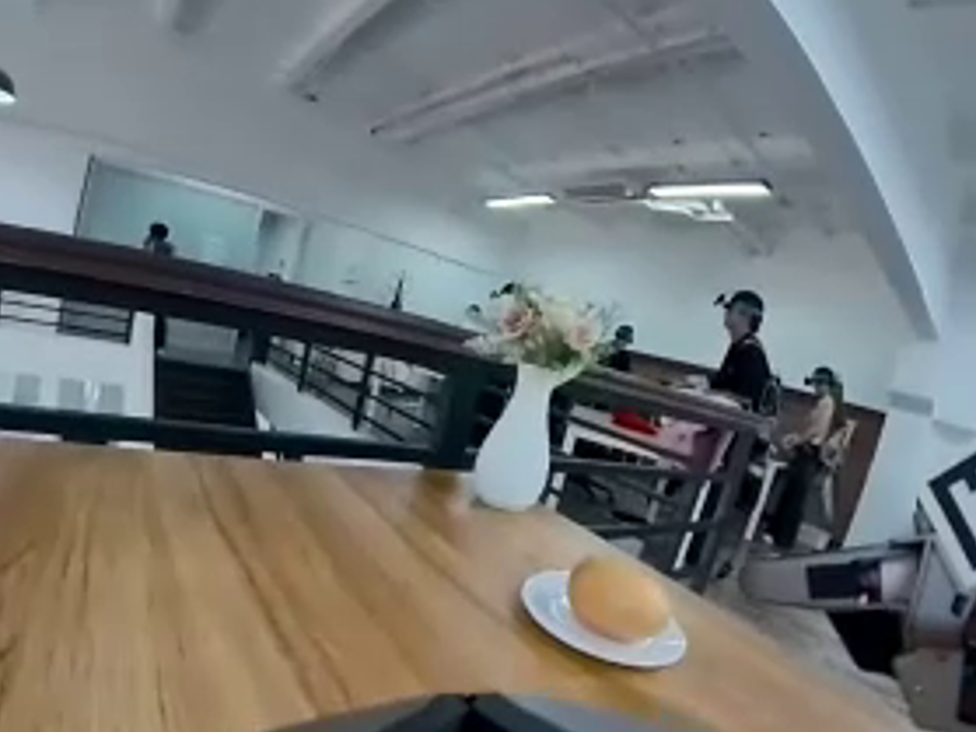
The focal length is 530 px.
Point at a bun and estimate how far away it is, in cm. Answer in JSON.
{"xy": [620, 604], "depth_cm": 40.7}
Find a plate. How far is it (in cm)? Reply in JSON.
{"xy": [543, 590], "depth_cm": 48.7}
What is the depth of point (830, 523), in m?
3.883
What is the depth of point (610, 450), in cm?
272.3
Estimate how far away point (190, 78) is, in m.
4.592
